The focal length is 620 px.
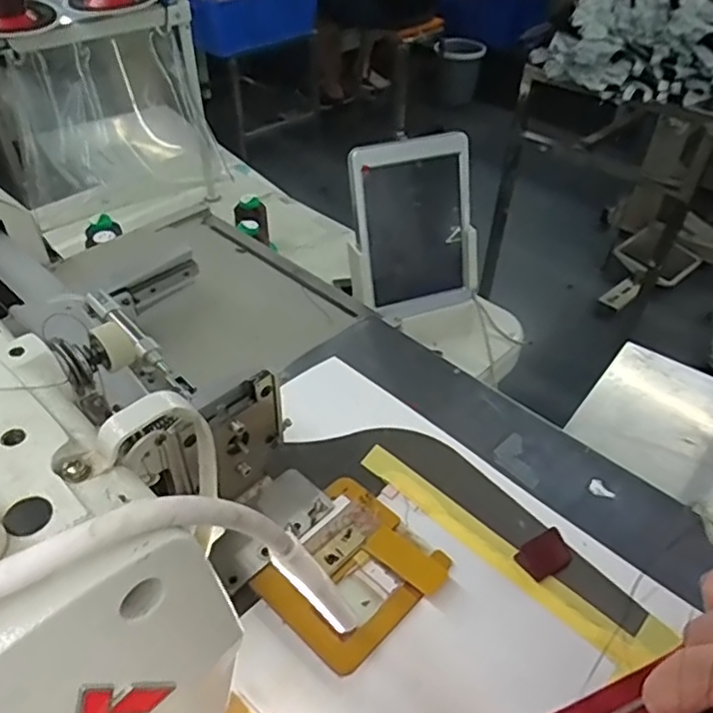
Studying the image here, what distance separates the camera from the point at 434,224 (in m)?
0.76

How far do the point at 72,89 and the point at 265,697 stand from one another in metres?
0.81

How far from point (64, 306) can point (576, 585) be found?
0.43 m

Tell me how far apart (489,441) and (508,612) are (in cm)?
15.3

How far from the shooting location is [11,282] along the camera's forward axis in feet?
1.96

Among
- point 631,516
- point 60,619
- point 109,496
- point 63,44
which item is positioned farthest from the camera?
point 63,44

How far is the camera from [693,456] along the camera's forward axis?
92.8 centimetres

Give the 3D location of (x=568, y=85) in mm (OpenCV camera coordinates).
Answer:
(503, -642, 1506)

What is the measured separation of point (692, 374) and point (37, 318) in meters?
0.96

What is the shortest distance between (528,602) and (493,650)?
4.4 centimetres

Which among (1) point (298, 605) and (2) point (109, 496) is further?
(1) point (298, 605)

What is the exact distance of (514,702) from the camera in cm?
38.4

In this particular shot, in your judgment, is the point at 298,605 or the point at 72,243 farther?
the point at 72,243

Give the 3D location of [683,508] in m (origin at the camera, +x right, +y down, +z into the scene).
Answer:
(0.260, 0.121, 0.497)

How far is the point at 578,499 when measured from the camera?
19.63 inches

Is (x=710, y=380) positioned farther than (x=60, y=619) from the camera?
Yes

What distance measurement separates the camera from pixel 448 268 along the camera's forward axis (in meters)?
0.79

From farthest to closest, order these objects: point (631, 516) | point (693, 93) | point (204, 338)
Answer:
1. point (693, 93)
2. point (204, 338)
3. point (631, 516)

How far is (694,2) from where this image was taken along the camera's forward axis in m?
1.33

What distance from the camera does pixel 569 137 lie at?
1851 mm

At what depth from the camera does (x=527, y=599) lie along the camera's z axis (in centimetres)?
43.3

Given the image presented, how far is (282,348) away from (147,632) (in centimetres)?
48.4

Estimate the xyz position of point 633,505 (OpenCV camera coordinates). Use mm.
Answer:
(220, 119, 497)
